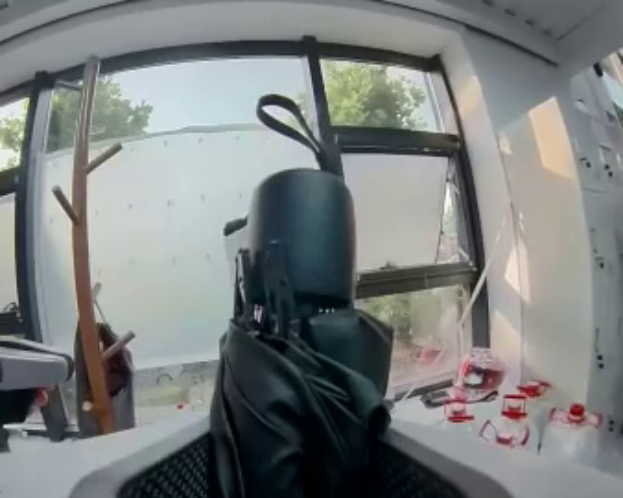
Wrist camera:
Of the pair the folded black umbrella @ (295,353) and the surface at (301,96), the one farther out is the surface at (301,96).
The camera depth at the surface at (133,161) is 1.32 meters.
The surface at (498,203) is at a depth of 1.42 meters.
The direct distance between the surface at (423,336) and the surface at (301,96) works out to 1.66 meters.
The camera sees the surface at (445,126) at a depth of 1.73 meters.
The surface at (423,336) lies at roughly 1.70 meters from the camera.
In this image, the depth of the surface at (194,340) is roughly 1.29 meters.
From where the picture was taken, the surface at (493,109) is about 1.41 meters away.
